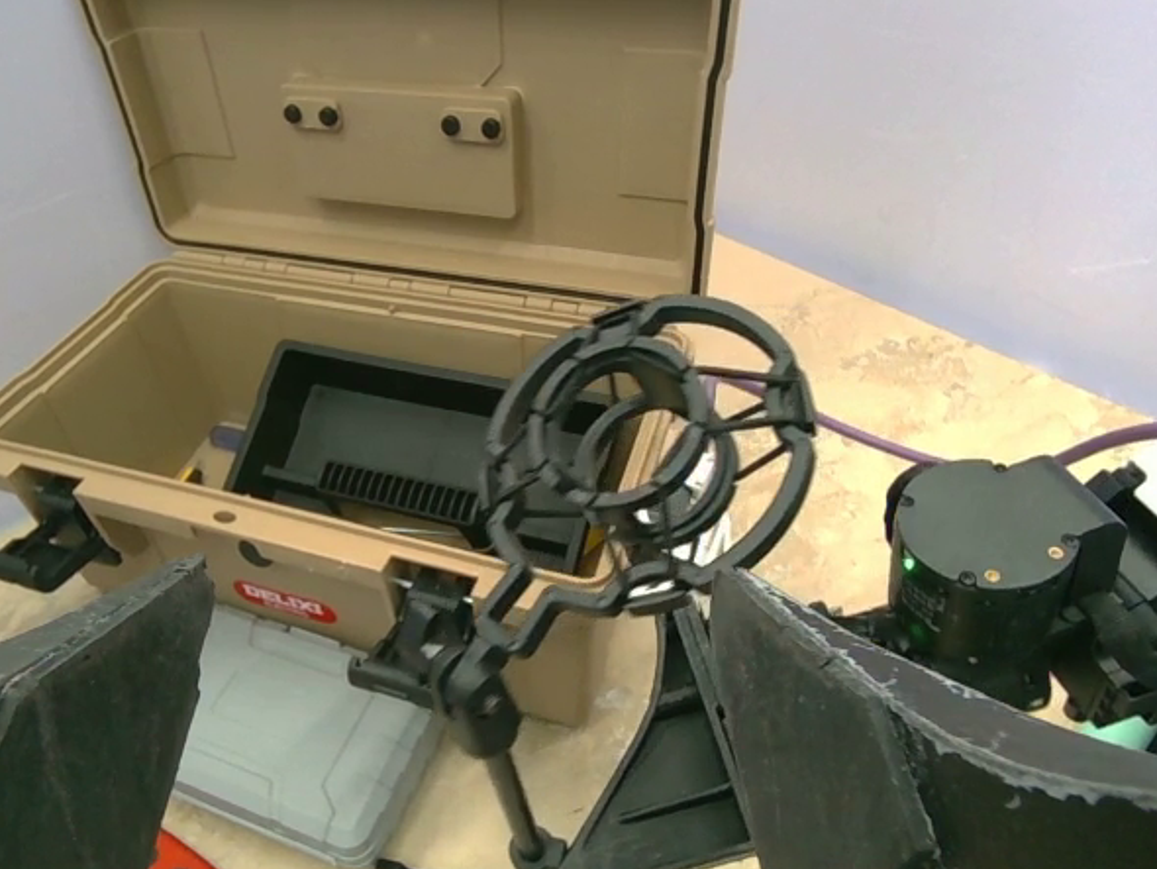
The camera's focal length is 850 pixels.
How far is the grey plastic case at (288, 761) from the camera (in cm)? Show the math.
Actual size ≈ 11.7 cm
Endpoints: (259, 830), (339, 646)
Size in the image = √((339 - 259)² + (830 - 646)²) = 201 px
Distance = focal length × actual size / size in the image = 850 × 11.7 / 201 = 49.5 cm
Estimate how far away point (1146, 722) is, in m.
0.285
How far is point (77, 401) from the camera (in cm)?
61.5
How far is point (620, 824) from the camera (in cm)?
33.3
